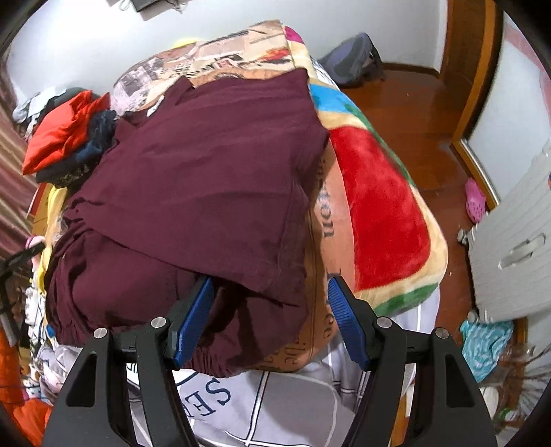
pixel <190, 335> range from camera: 7.2 centimetres
distance pixel <285, 385> to pixel <190, 335>: 13.7 centimetres
deeper object, pixel <361, 246> vs pixel <372, 349>: pixel <361, 246>
pixel <285, 385>-pixel <239, 290> closer to camera: pixel <239, 290>
pixel <117, 241> depth: 14.2 centimetres
sensor-to-pixel <93, 272> distance: 14.0 centimetres
Euclidean distance pixel <117, 241> to pixel <372, 349>: 18.3 centimetres
